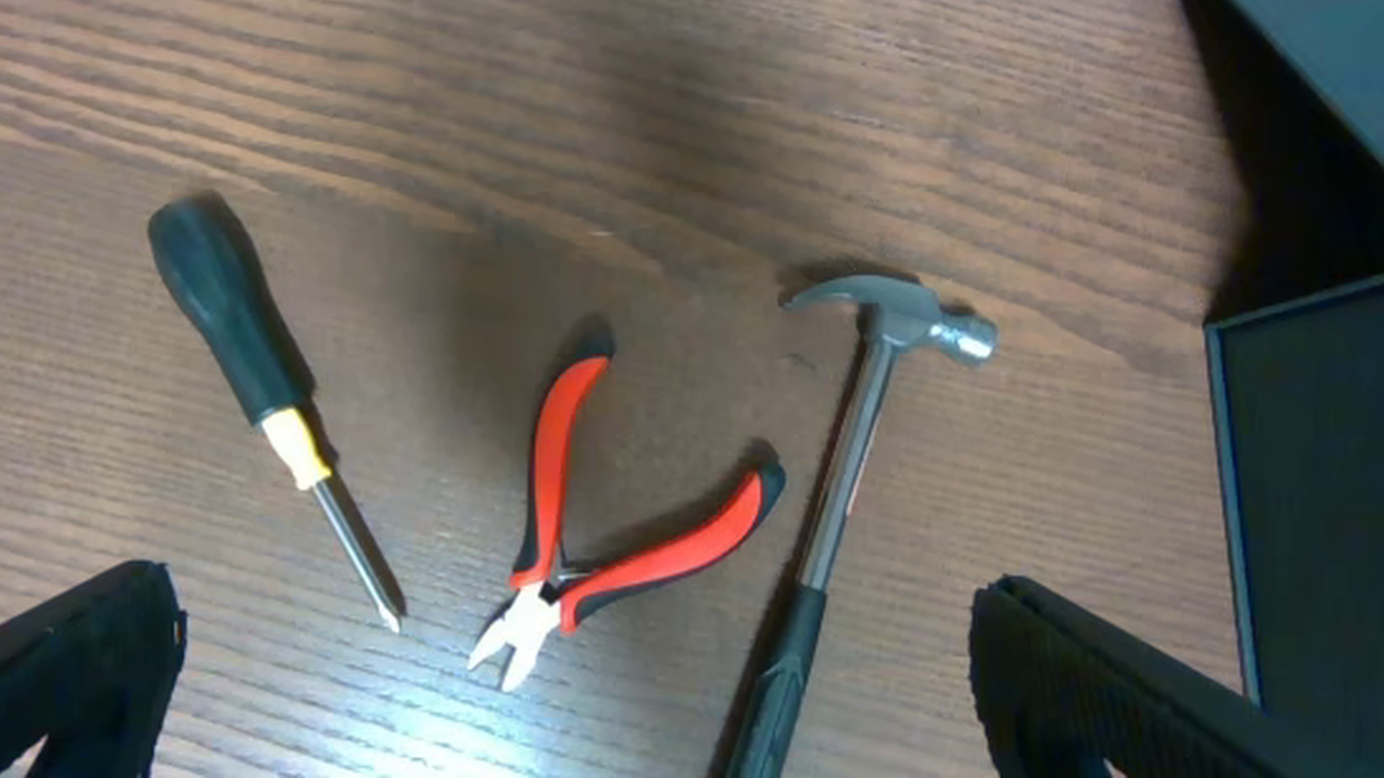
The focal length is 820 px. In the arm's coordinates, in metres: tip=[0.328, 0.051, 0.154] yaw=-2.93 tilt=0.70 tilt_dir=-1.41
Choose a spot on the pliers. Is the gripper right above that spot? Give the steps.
Pliers: pixel (556, 597)
Where the gripper would land: (549, 560)
Error right in the picture ≈ 0.003 m
Error up in the picture ≈ -0.011 m
Picture right, in the arm's axes = (cos(yaw), sin(yaw)) = (cos(-2.93), sin(-2.93)) = (-0.978, -0.210)
Picture up, in the arm's axes = (-sin(yaw), cos(yaw)) = (0.210, -0.978)
Move = error right × picture right + error up × picture up = 0.003 × (-0.978, -0.210) + (-0.011) × (0.210, -0.978) = (-0.005, 0.010) m
Goal = tip + move = (0.328, 0.051) + (-0.005, 0.010) = (0.323, 0.061) m
Distance to move = √((-0.005)² + 0.010²) = 0.011 m
Lined up (within 0.02 m)? 0.011 < 0.02, so yes
